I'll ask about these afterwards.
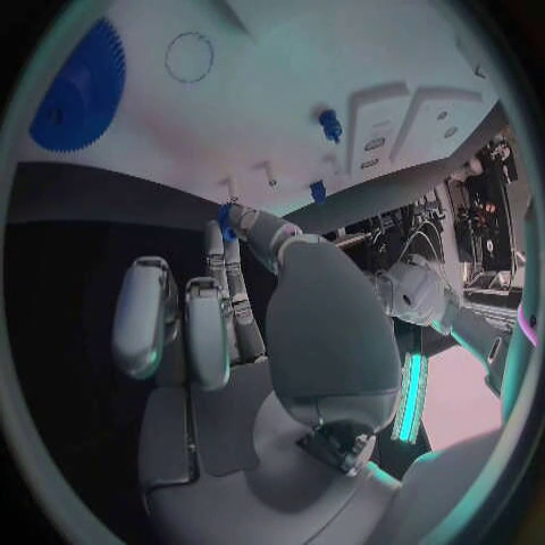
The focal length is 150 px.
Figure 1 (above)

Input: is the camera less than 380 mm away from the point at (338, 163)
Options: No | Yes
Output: Yes
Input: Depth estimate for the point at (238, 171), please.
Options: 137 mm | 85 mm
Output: 137 mm
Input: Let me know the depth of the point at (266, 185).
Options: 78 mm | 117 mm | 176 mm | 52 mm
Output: 176 mm
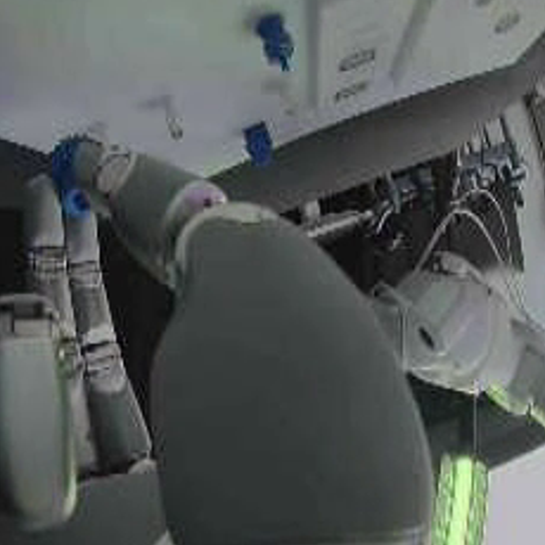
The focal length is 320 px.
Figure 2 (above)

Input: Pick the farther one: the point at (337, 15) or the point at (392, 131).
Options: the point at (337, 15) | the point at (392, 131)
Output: the point at (392, 131)
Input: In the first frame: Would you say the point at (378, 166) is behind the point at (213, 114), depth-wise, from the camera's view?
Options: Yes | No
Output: Yes
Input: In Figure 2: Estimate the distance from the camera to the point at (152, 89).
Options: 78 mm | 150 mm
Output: 150 mm
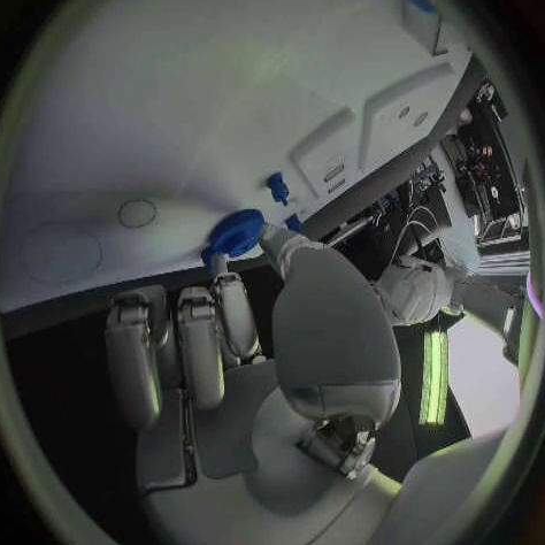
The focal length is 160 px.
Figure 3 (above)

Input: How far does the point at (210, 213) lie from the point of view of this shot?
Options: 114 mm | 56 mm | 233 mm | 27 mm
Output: 114 mm
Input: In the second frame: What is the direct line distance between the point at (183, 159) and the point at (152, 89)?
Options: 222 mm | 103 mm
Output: 103 mm
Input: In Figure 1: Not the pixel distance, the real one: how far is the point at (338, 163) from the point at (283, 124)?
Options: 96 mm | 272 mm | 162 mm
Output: 96 mm
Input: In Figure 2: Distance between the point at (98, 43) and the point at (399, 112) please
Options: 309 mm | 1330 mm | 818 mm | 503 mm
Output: 309 mm
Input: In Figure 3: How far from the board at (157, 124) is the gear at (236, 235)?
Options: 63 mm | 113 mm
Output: 113 mm
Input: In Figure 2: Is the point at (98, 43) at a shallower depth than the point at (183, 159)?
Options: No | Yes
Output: Yes
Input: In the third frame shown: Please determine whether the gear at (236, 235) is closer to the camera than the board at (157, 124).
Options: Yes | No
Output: No
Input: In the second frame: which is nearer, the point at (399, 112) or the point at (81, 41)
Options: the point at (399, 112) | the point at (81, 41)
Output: the point at (81, 41)
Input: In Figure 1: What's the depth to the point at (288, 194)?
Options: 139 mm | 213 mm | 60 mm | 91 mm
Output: 213 mm
